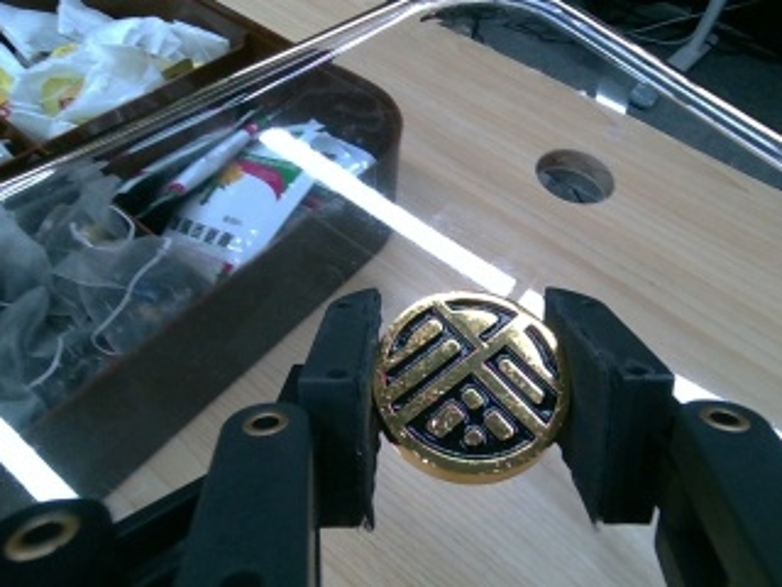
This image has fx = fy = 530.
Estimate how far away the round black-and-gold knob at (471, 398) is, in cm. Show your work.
Real span ≈ 3.1 cm
Opposite edges: (471, 294), (471, 480)
Span in pixels = 480 - 294 = 186 px
Depth = focal length × real span / span in pixels = 530 × 3.1 / 186 = 8.8 cm
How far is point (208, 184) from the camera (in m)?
0.247
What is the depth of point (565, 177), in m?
0.334
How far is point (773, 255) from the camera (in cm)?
30.8
